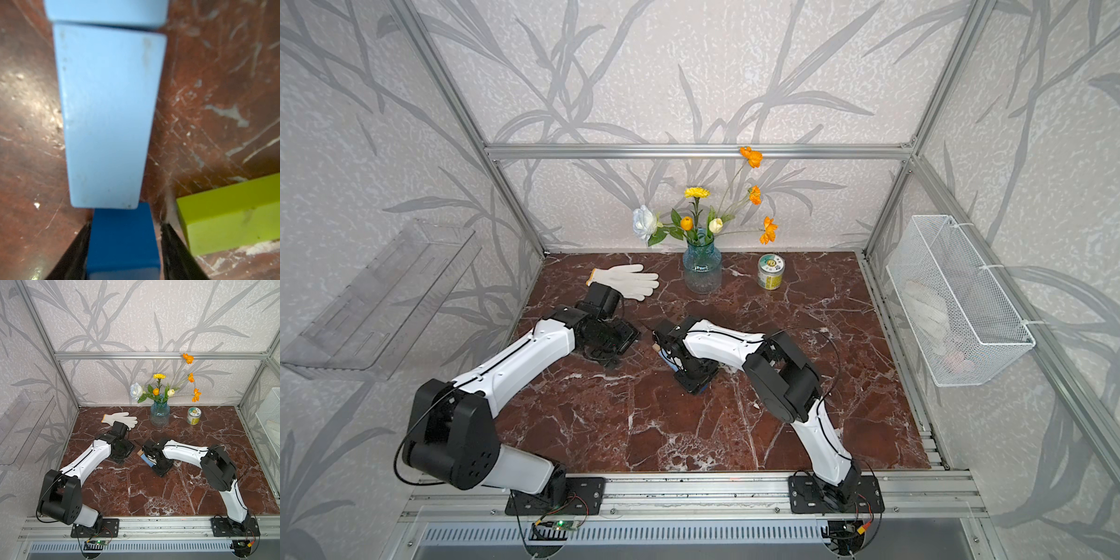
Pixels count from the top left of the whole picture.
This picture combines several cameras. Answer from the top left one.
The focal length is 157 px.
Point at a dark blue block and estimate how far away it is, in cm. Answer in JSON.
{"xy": [122, 242], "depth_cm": 6.8}
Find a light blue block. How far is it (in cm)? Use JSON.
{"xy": [105, 116], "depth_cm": 4.9}
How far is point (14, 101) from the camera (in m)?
0.061
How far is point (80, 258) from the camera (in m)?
0.070
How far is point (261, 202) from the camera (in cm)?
7.2
